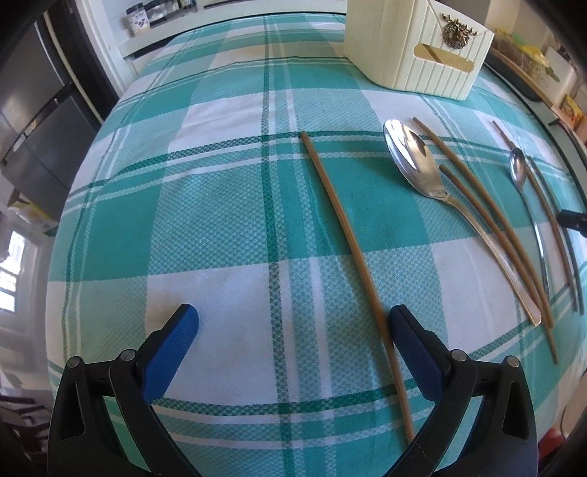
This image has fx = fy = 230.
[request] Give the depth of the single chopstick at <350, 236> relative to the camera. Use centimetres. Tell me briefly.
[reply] The distance between the lens and the single chopstick at <350, 236> is 12.5 cm.
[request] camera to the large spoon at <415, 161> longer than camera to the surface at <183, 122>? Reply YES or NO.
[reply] NO
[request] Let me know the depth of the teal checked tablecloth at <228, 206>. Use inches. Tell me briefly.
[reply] The teal checked tablecloth at <228, 206> appears at a camera distance of 5.3 in.
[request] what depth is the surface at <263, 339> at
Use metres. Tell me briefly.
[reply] From where the picture was taken, the surface at <263, 339> is about 0.105 m away.
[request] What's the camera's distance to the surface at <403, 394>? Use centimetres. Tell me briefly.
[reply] In camera coordinates, the surface at <403, 394> has a depth of 8.9 cm.
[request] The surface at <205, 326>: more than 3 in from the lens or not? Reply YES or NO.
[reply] YES
